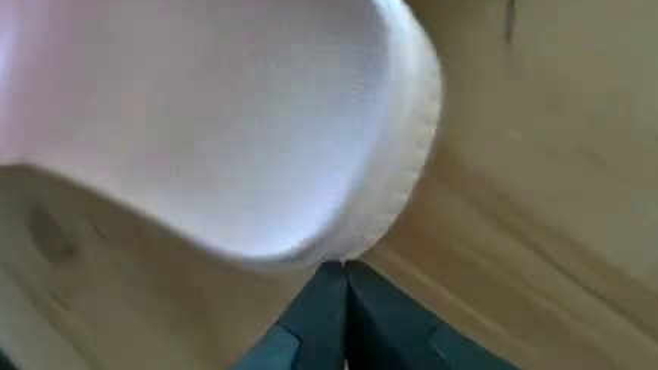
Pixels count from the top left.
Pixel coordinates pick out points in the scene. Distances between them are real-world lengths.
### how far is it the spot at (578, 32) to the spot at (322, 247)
3.2 inches

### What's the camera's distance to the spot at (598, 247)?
4.8 inches

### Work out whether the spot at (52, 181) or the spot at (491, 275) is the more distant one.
The spot at (52, 181)

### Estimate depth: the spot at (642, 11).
4.7 inches

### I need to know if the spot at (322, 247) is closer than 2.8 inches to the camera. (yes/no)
No

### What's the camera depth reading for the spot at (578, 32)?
4.9 inches

